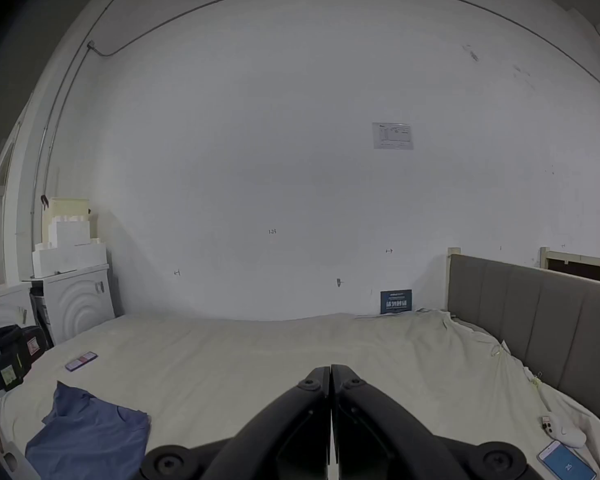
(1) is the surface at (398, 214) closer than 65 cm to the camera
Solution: No.
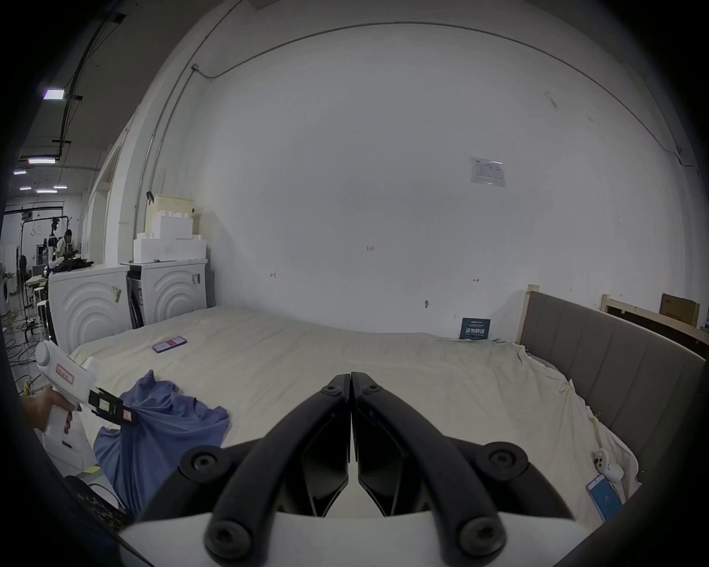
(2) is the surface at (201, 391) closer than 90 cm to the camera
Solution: Yes.
